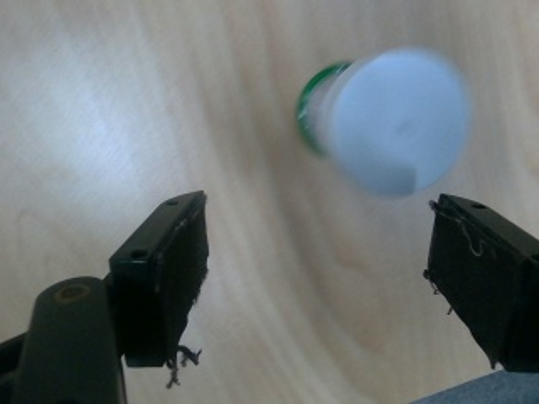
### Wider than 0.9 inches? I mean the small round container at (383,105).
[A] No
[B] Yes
B

